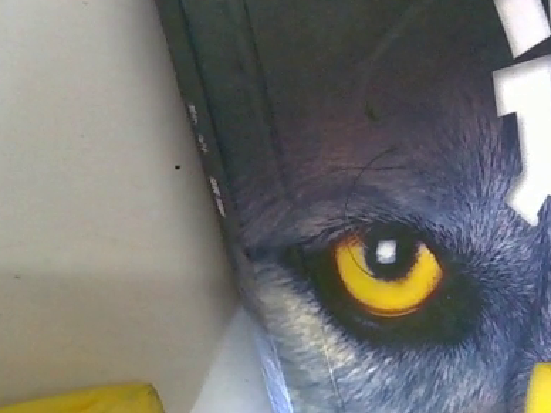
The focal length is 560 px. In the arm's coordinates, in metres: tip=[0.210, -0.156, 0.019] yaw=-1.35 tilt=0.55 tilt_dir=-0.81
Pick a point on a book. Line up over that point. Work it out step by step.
Book: pixel (475, 71)
Going straight down, the gripper lands at: (332, 392)
Offset right in the image ~ 0.019 m
Offset up in the image ~ 0.052 m
Image right, in the arm's axes = (cos(yaw), sin(yaw)) = (cos(-1.35), sin(-1.35)) = (0.219, -0.976)
Image up, in the arm's axes = (-sin(yaw), cos(yaw)) = (0.976, 0.219)
Move = offset right * image right + offset up * image up = 0.019 * (0.219, -0.976) + 0.052 * (0.976, 0.219) = (0.055, -0.007) m
New position = tip + move = (0.210, -0.156) + (0.055, -0.007) = (0.265, -0.163) m
Distance to move = sqrt(0.055**2 + (-0.007)**2) = 0.055 m
Lined up already (within 0.02 m)? 0.055 >= 0.02, so no
